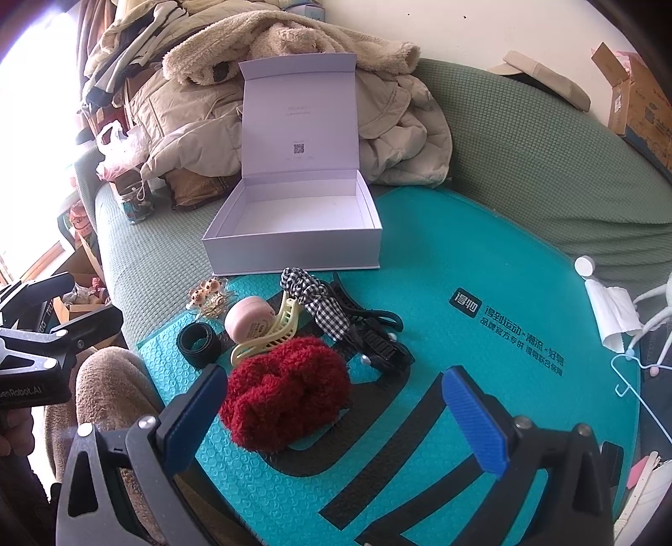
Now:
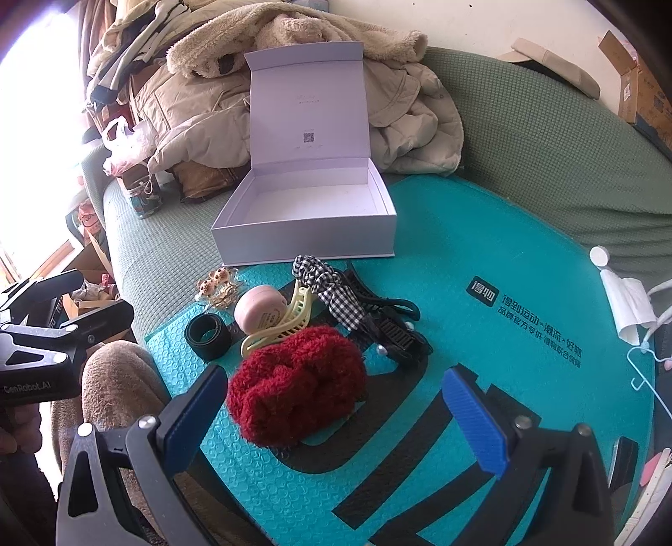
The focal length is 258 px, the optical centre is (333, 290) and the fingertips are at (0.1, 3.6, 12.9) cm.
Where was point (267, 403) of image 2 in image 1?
[256, 410]
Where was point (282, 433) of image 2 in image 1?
[270, 438]
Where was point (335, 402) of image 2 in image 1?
[320, 410]
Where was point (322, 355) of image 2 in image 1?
[307, 365]
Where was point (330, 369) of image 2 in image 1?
[315, 379]
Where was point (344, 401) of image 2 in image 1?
[328, 409]
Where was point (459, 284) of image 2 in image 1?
[442, 296]
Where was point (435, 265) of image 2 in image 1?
[419, 277]
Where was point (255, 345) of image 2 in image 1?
[244, 353]
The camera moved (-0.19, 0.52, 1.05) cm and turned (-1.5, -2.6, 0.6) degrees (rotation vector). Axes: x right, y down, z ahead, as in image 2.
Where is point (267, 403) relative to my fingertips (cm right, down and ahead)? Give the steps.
In image 1: (256, 410)
Lens distortion: too large to triangulate
Estimated depth ≈ 14.5 cm
Right of the camera ≈ -4.1 cm
Down from the camera ≈ 7.0 cm
Offset = (right, down, depth) - fingertips = (-4.1, 7.0, 14.5) - (0.1, 3.6, 12.9) = (-4.2, 3.4, 1.6) cm
Between the fingers? no
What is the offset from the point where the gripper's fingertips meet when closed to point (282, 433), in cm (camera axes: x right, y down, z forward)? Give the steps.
In image 1: (270, 438)
Lens distortion: too large to triangulate
Estimated depth ≈ 15.3 cm
Right of the camera ≈ -3.5 cm
Down from the camera ≈ 9.6 cm
Offset = (right, down, depth) - fingertips = (-3.5, 9.6, 15.3) - (0.1, 3.6, 12.9) = (-3.6, 6.0, 2.4) cm
Between the fingers? no
